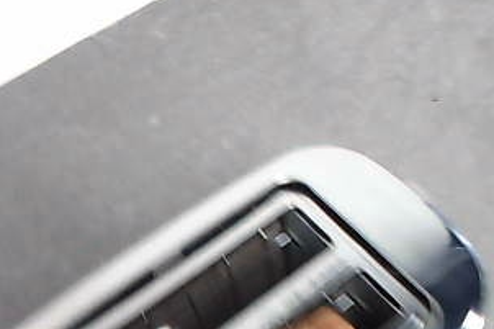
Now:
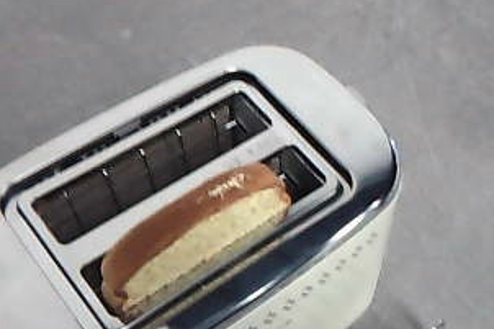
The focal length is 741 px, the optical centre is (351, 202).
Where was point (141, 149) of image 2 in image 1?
[185, 288]
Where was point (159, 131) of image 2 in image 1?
[204, 265]
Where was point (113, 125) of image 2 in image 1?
[151, 259]
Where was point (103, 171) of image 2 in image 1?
[143, 318]
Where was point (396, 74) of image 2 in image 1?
[449, 142]
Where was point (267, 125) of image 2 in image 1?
[327, 244]
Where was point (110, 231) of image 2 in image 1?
out of view
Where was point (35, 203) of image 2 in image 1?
out of view
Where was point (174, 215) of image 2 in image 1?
out of view
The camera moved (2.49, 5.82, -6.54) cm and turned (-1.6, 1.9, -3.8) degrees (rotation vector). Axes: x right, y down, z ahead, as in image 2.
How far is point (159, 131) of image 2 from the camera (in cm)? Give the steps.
Same point in image 1: (204, 265)
Lens distortion: small
Without the rotation = (204, 265) rotated by (1.6, -1.9, 3.8) degrees = (175, 234)
Disparity in y = 234 - 131 = 103 px
Pixels from centre = 234 - 202 = 32 px
Depth = (focal length * move down - pixels from centre * move ahead) / disparity = (741 * 5.82 - 32 * (-6.54)) / 103 = (4312.62 - (-209.28)) / 103 = 4521.9 / 103 = 43.9 cm
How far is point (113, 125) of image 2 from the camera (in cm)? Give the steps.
Same point in image 1: (151, 259)
Lens distortion: small
Without the rotation = (151, 259) rotated by (1.6, -1.9, 3.8) degrees = (122, 224)
Disparity in y = 224 - 125 = 99 px
Pixels from centre = 224 - 202 = 22 px
Depth = (focal length * move down - pixels from centre * move ahead) / disparity = (741 * 5.82 - 22 * (-6.54)) / 99 = (4312.62 - (-143.88)) / 99 = 4456.5 / 99 = 45.0 cm
